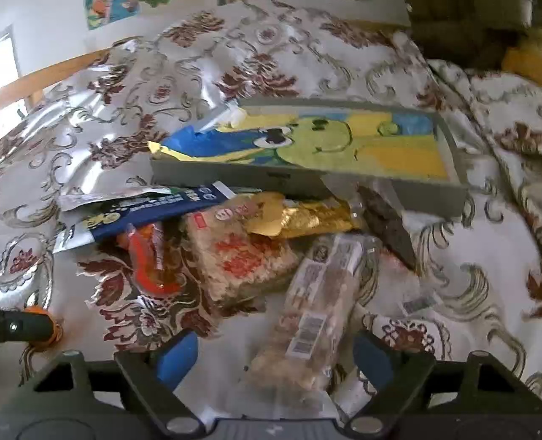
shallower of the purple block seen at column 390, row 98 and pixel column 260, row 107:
not in this picture
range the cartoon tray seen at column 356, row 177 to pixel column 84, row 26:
1320 mm
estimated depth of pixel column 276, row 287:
219 mm
